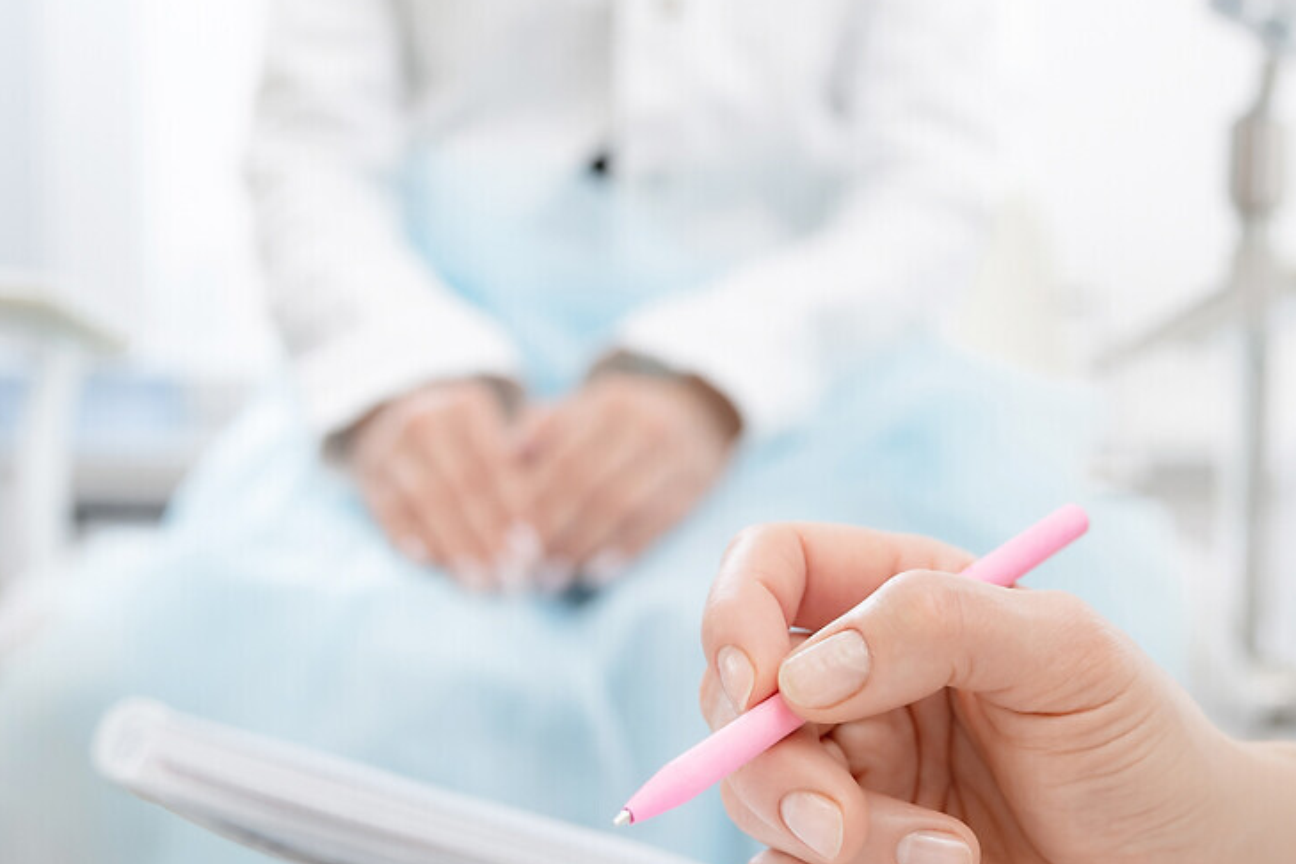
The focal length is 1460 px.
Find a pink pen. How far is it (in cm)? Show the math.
Position in the image: (783, 715)
Endpoints: (614, 822), (1085, 514)
Apparent size = sqrt((1085 - 614)**2 + (822 - 514)**2) = 563 px
Physical size ~ 12.7 cm
Depth = focal length * physical size / apparent size = 1460 * 12.7 / 563 = 32.9 cm
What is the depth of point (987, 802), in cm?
37.0
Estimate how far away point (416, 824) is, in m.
0.271
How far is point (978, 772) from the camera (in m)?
0.370
